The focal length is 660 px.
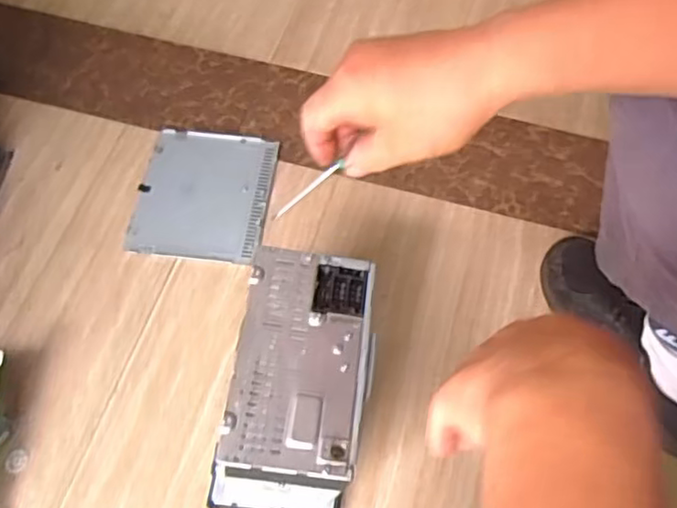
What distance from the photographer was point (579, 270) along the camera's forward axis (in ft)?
2.263

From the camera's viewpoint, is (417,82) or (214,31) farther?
(214,31)

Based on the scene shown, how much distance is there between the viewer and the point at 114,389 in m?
0.727

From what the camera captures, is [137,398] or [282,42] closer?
[137,398]

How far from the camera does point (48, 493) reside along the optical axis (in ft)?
2.236

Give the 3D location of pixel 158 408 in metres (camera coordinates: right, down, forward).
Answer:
(-0.191, 0.164, 0.713)

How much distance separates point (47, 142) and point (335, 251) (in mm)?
416

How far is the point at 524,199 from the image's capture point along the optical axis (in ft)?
2.665

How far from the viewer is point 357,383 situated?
1.702 feet

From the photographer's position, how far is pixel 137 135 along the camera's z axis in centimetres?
88.2

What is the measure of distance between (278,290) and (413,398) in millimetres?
241

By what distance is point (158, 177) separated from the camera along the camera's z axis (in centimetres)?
85.0

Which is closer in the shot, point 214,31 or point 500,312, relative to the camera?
point 500,312

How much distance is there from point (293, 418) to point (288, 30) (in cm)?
63.3

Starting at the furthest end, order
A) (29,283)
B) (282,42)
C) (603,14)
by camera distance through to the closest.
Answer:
(282,42) > (29,283) > (603,14)

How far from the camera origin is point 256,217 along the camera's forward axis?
81.2cm

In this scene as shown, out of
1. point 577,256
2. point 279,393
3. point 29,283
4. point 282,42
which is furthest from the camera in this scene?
point 282,42

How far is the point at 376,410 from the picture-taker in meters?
0.699

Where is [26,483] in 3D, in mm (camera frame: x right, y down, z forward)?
(-316, 232, 688)

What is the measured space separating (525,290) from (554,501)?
57.7 centimetres

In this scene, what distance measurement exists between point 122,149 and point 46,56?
218 millimetres

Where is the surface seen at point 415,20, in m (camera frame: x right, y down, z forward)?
(0.113, -0.341, 0.961)

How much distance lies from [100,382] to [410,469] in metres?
0.347
